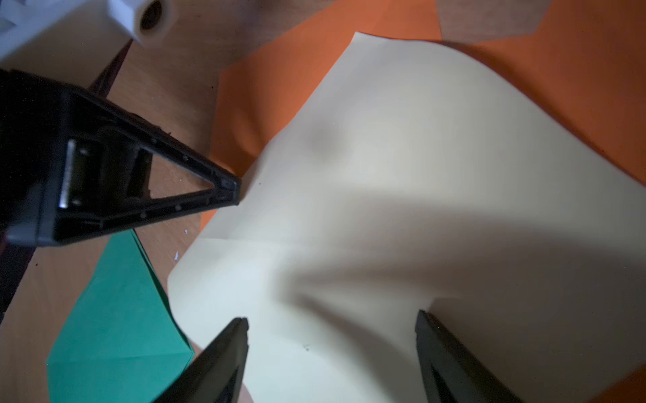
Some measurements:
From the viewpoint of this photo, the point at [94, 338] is 8.8 inches away.
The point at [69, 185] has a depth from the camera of 3.6 inches.
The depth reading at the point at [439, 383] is 3.1 inches.
